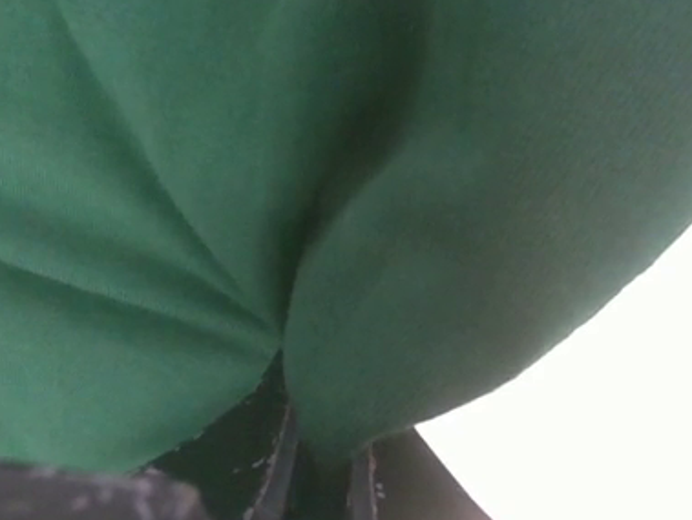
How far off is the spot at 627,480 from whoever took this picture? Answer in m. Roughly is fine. 0.37
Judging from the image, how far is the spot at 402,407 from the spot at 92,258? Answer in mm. 84
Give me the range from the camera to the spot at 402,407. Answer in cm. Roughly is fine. 11
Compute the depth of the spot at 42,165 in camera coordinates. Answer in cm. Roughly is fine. 15
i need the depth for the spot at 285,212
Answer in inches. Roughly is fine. 5
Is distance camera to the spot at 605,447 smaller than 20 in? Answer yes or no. Yes.
